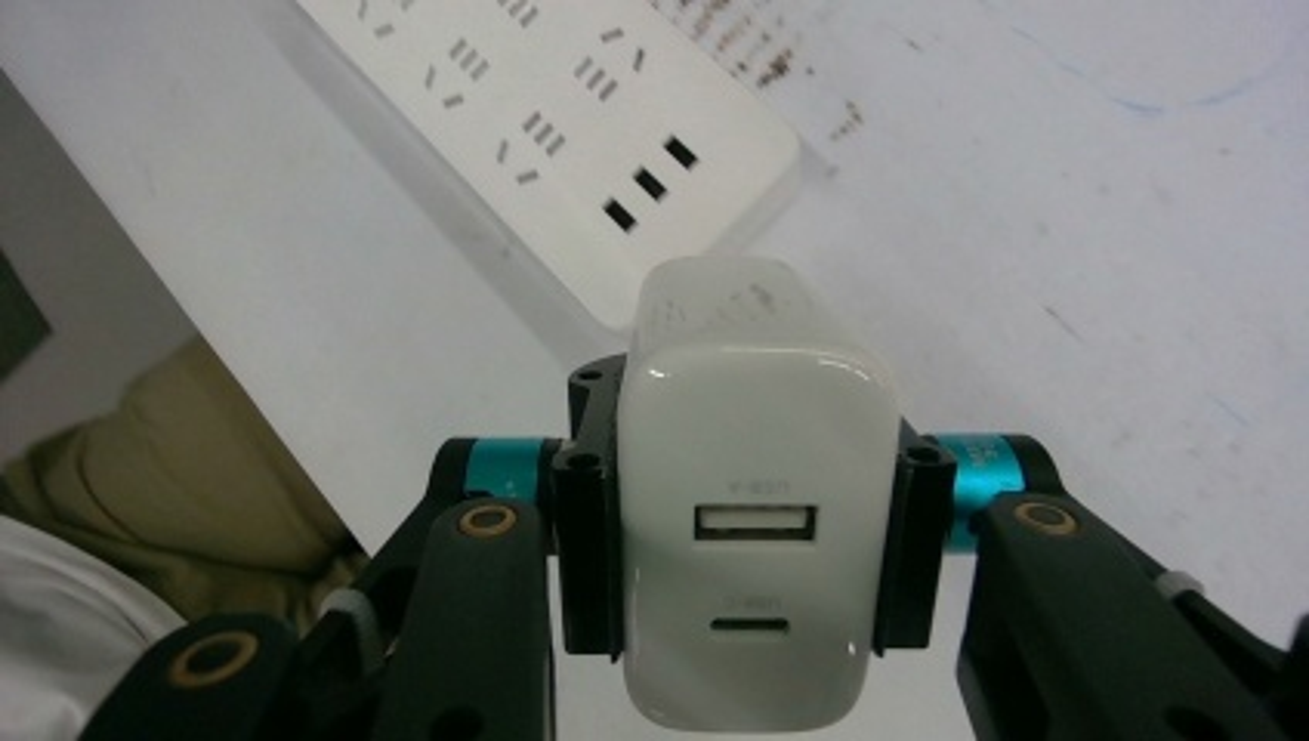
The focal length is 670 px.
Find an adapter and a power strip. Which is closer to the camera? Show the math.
Adapter: pixel (757, 402), depth: about 7.1 cm
Power strip: pixel (628, 159), depth: about 21.6 cm
Comparison: 7.1 < 21.6
Closer: adapter
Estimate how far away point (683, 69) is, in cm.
21.5
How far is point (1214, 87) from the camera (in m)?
0.209
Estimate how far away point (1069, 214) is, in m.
0.215
